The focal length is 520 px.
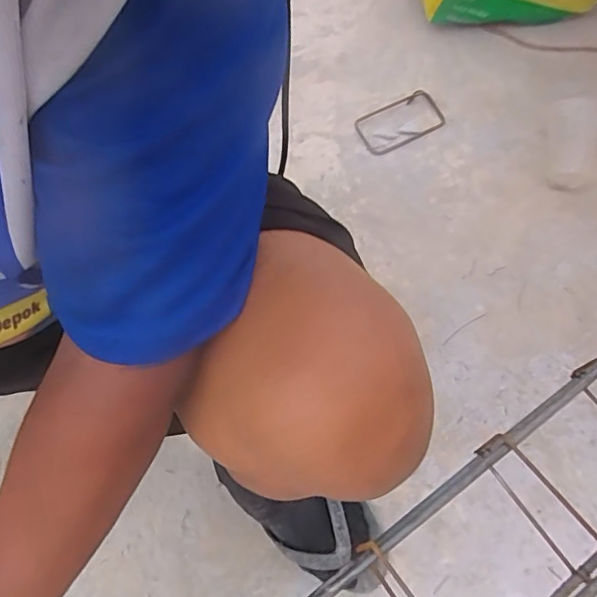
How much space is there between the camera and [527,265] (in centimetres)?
83.5

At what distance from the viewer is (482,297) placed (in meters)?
0.819

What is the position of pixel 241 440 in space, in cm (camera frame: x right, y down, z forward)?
(-2.9, 7.3, 27.0)

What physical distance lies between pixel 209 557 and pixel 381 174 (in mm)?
664

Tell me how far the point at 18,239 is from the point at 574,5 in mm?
1164

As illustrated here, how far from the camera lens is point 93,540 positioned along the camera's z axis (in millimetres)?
310

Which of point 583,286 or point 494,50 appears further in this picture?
point 494,50

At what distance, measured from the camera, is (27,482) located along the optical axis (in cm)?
30.8

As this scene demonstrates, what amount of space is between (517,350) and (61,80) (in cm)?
74.3

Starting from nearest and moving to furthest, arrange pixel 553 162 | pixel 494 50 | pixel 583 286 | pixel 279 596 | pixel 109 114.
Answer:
pixel 109 114, pixel 279 596, pixel 583 286, pixel 553 162, pixel 494 50

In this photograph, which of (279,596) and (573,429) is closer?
(279,596)

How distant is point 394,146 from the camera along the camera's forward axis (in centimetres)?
94.9

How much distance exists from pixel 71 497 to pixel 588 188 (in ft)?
2.913

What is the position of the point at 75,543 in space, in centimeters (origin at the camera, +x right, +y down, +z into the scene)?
(-13.2, 14.5, 31.1)

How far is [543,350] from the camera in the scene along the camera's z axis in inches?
30.59

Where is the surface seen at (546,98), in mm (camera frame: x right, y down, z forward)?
(461, -373, 975)

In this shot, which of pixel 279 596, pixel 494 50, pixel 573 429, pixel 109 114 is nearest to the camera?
pixel 109 114

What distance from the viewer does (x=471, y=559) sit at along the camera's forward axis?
64.5 centimetres

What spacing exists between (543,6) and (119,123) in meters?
1.130

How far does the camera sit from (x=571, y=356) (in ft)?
2.522

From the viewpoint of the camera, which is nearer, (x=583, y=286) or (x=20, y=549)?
(x=20, y=549)

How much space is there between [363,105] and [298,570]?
0.815 meters

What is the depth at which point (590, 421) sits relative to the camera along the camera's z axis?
0.720 meters
